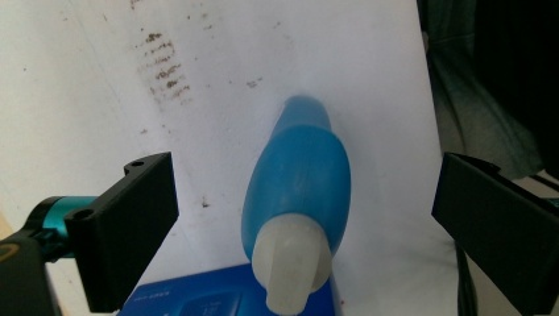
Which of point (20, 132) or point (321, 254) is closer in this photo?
point (321, 254)

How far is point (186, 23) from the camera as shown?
0.900ft

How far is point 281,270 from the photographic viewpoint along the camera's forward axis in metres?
0.101

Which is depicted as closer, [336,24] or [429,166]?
[336,24]

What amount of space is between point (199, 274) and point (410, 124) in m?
0.298

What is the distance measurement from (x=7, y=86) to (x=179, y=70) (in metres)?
0.190

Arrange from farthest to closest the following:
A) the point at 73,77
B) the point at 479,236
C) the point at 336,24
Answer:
the point at 73,77, the point at 336,24, the point at 479,236

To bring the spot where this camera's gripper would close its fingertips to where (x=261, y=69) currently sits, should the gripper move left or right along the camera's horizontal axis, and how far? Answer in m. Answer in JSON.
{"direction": "left", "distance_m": 0.027}

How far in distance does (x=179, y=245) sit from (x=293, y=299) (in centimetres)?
27.8

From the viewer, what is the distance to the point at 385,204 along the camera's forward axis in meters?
0.315

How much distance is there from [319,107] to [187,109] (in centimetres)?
13.7

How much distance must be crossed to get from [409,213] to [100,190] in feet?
1.164

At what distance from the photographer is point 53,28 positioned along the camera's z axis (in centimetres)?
28.3

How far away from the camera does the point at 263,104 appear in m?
0.293

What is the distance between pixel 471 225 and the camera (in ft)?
0.277

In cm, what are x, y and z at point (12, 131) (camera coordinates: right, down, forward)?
(-29.8, -3.0, 31.6)

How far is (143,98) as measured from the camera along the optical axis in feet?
0.979

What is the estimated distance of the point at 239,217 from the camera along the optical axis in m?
0.330

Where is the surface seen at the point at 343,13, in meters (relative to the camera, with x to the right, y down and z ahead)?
(0.059, -0.135, 0.265)

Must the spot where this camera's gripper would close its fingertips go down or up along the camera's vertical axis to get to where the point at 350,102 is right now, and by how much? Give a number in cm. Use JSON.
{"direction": "up", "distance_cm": 6.4}

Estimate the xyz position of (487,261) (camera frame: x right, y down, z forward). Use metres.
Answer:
(0.058, 0.029, 0.079)

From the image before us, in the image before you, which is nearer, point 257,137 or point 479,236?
point 479,236

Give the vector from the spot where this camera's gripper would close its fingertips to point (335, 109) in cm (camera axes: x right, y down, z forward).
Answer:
(4.7, -5.6, 17.7)

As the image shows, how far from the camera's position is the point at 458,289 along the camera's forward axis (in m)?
0.340

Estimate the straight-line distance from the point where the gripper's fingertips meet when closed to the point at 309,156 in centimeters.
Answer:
1.8

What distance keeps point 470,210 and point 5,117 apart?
428mm

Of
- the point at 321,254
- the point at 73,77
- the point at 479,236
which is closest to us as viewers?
the point at 479,236
